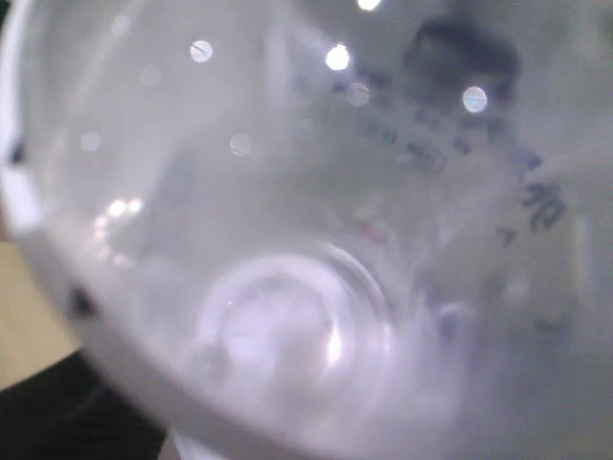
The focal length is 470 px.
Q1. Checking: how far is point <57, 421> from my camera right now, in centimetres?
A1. 6.1 cm

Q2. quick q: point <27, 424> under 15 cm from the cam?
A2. Yes

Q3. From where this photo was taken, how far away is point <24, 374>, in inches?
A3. 16.0 in

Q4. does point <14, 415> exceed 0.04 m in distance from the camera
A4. Yes

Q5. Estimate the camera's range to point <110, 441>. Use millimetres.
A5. 71 mm

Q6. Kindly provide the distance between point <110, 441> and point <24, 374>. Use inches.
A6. 16.2 in

